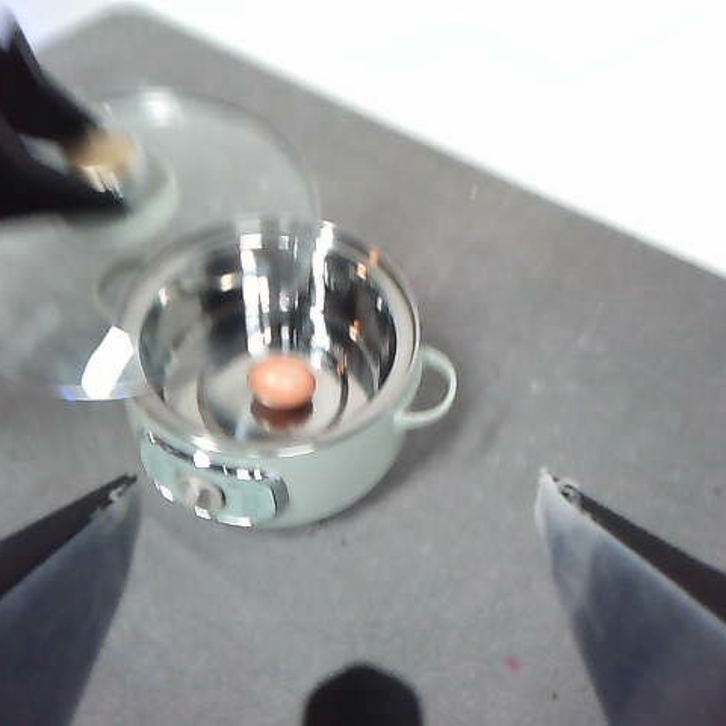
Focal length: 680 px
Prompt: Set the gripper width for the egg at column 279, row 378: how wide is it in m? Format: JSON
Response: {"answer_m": 0.056}

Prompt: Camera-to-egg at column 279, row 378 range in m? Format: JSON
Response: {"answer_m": 0.559}

